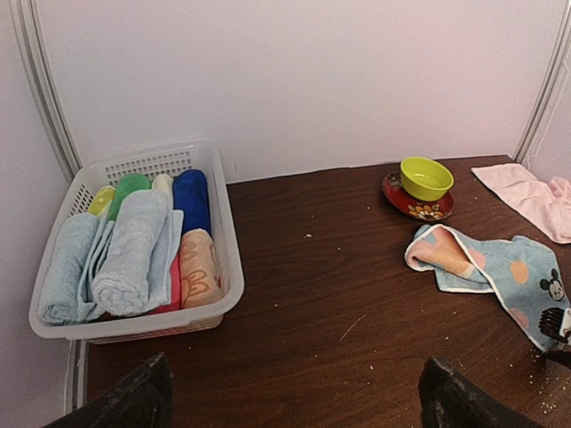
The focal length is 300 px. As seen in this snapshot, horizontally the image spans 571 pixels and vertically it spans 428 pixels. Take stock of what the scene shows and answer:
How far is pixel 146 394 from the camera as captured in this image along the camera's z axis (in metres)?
0.074

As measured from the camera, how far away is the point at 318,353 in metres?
0.351

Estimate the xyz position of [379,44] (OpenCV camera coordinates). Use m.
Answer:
(0.159, -0.331, 0.474)

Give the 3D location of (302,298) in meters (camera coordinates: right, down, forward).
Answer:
(0.012, 0.104, 0.411)

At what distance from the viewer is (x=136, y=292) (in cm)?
26.9

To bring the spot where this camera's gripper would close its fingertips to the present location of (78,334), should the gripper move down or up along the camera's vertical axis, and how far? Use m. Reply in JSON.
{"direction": "down", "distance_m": 0.062}

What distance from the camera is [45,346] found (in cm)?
29.1

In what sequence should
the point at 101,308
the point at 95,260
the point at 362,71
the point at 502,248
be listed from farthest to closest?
the point at 362,71 → the point at 502,248 → the point at 95,260 → the point at 101,308

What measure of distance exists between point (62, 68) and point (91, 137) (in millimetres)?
140

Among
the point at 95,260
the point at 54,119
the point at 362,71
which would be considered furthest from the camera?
the point at 362,71

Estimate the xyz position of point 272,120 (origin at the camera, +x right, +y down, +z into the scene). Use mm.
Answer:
(-39, -189, 534)

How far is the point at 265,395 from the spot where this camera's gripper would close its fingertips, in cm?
26.3

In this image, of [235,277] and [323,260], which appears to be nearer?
[235,277]

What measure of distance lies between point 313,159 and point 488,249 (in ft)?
1.273

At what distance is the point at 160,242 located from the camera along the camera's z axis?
1.169 ft

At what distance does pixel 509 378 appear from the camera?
0.309 meters

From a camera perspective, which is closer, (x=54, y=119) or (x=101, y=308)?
(x=101, y=308)

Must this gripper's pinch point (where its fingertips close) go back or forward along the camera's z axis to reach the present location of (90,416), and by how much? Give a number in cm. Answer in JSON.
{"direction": "back", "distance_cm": 4.2}

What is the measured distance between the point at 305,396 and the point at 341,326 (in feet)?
0.350

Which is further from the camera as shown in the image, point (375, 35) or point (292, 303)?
point (375, 35)

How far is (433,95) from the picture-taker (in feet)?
1.898

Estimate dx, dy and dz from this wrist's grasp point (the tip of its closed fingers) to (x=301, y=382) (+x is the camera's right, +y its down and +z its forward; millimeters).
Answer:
(8, 136, 231)

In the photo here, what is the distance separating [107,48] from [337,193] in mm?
492

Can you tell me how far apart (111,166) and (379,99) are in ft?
1.750

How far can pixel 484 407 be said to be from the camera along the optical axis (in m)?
0.056

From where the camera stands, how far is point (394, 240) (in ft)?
1.634

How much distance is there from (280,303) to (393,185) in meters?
0.346
